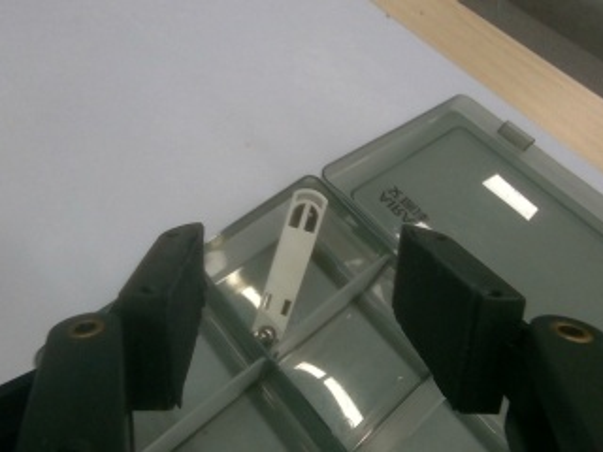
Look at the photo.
1. Between the spot at pixel (379, 70) and the spot at pixel (406, 360), which is nearer the lens? Answer in a sentence.
The spot at pixel (406, 360) is closer.
2. what's the real distance the spot at pixel (253, 264) to the spot at pixel (571, 198)
Answer in a sentence.
I get 0.181 m.
3. Which object, the spot at pixel (289, 371) or the spot at pixel (571, 198), has more distance to the camera? Answer in a sentence.
The spot at pixel (571, 198) is further away.
4. Give me the depth of the spot at pixel (419, 57). Tell me briefly.
Maybe 0.297 m.
5. How far do you reckon the spot at pixel (289, 371) is from the spot at pixel (379, 70)? Answer in a sentence.
I'd say 0.209 m.
6. Give me the direct distance from the spot at pixel (419, 57) to the spot at pixel (406, 360). Tell me briefly.
Roughly 0.213 m in a straight line.
